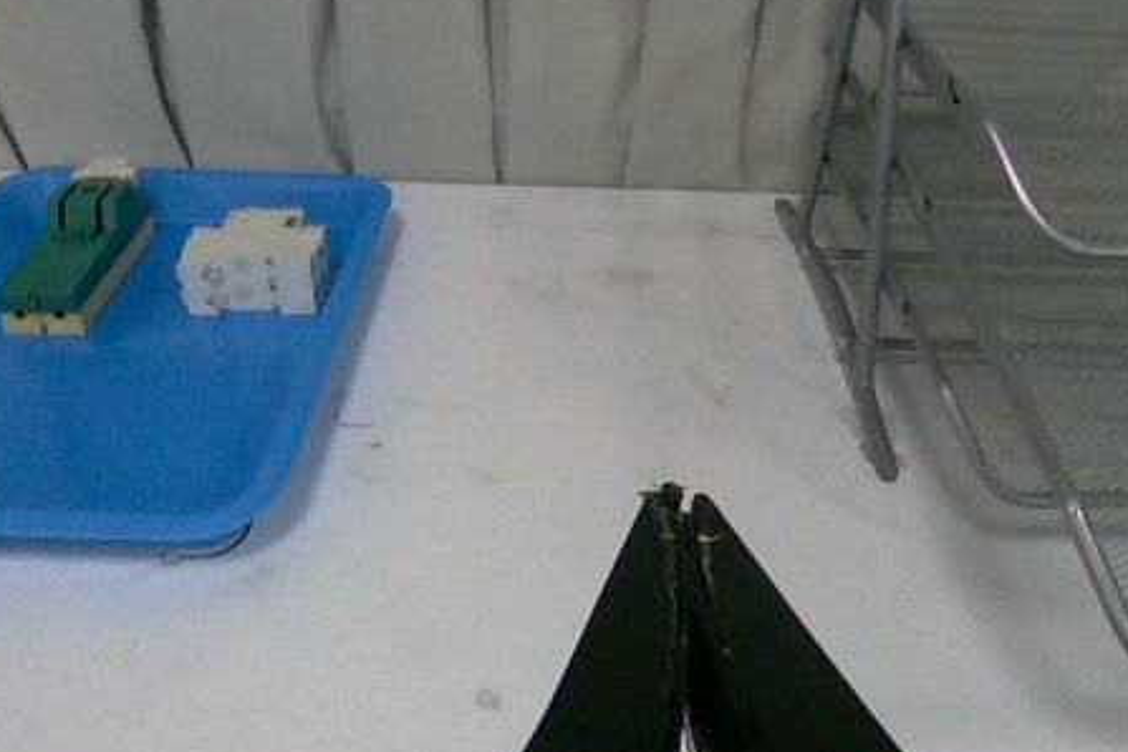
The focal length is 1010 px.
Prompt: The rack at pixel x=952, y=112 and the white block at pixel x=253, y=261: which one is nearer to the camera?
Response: rack

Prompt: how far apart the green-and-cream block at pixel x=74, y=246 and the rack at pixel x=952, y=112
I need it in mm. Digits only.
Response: 496

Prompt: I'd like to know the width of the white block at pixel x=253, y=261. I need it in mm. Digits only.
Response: 83

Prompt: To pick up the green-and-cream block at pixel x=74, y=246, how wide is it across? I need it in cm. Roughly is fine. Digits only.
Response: 6

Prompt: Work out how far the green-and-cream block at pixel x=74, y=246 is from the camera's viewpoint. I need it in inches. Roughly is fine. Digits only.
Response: 24

